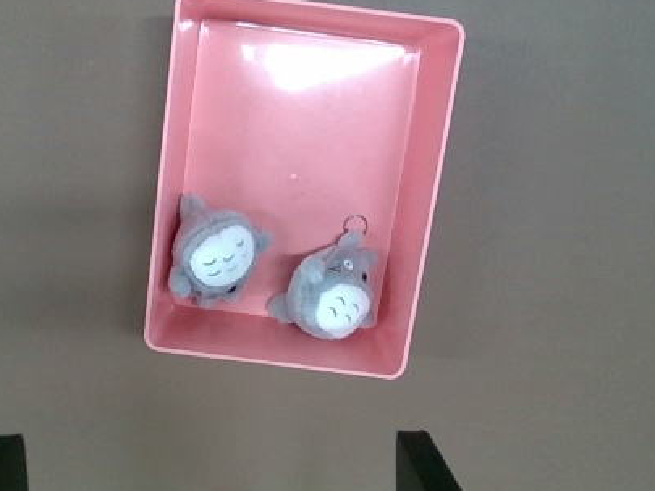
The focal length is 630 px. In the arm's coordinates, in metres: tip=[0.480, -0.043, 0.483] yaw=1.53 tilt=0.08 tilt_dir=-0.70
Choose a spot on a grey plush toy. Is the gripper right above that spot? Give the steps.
Grey plush toy: pixel (219, 246)
Where the gripper would land: (260, 189)
Error right in the picture: about -0.037 m
Error up in the picture: about -0.045 m
Picture right, in the arm's axes = (cos(yaw), sin(yaw)) = (cos(1.53), sin(1.53)) = (0.041, 0.999)
Picture up, in the arm's axes = (-sin(yaw), cos(yaw)) = (-0.999, 0.041)
Move = error right * picture right + error up * picture up = -0.037 * (0.041, 0.999) + (-0.045) * (-0.999, 0.041) = (0.043, -0.039) m
Goal = tip + move = (0.480, -0.043) + (0.043, -0.039) = (0.523, -0.082) m
Distance to move = sqrt(0.043^2 + (-0.039)^2) = 0.058 m
Lined up (within 0.02 m)? 0.058 >= 0.02, so no
